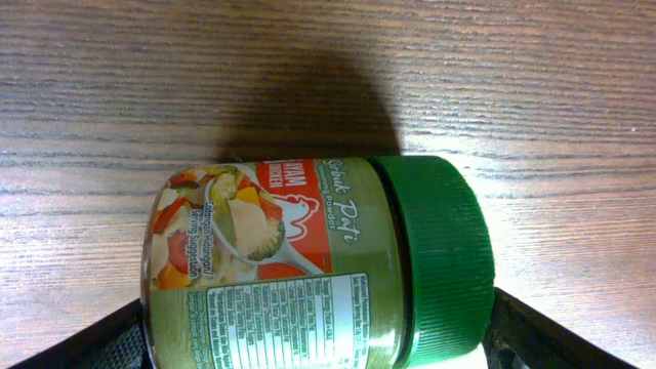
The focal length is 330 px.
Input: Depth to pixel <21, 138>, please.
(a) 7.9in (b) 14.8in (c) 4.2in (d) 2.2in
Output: c
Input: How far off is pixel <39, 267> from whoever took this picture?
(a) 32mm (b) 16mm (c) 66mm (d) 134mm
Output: d
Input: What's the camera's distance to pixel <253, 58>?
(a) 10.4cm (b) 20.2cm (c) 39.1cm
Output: a
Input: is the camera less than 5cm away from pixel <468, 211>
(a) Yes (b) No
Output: b
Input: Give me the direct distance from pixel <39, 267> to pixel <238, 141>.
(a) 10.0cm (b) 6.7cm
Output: a
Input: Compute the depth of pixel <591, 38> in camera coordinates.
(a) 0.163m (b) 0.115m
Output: b
